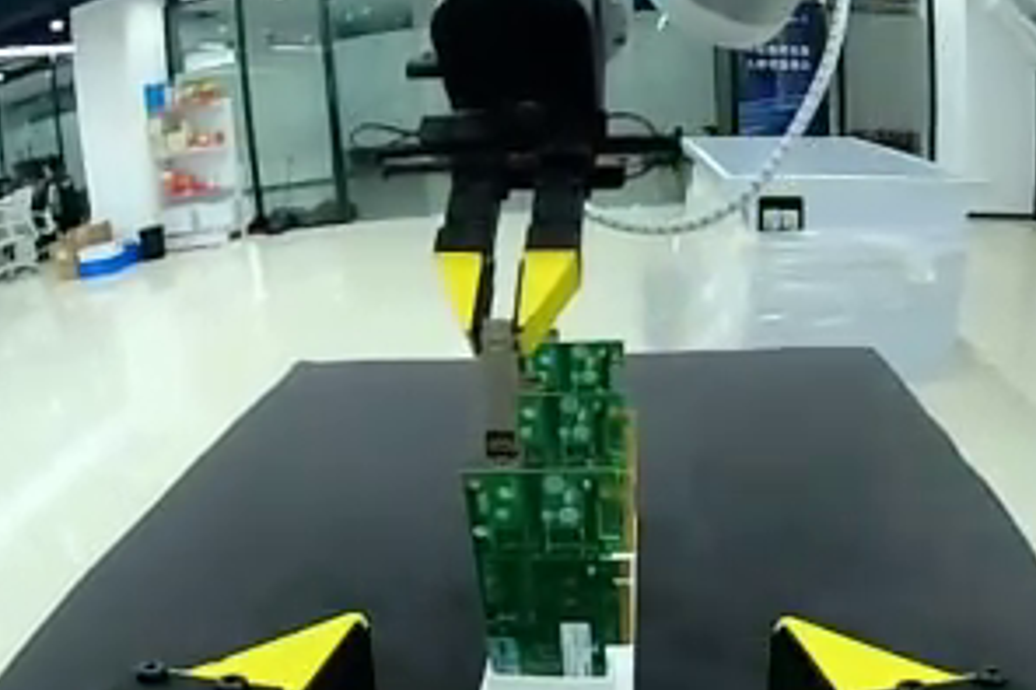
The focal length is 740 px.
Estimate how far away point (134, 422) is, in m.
2.537
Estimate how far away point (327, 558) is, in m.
0.485
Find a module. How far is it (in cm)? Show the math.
Position in the image: (551, 516)
Opposite edges: (467, 507), (631, 507)
Apparent size = 631 − 467 = 164 px
Actual size ≈ 6.9 cm
Depth = focal length × actual size / apparent size = 740 × 6.9 / 164 = 31.1 cm
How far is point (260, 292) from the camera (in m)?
4.125
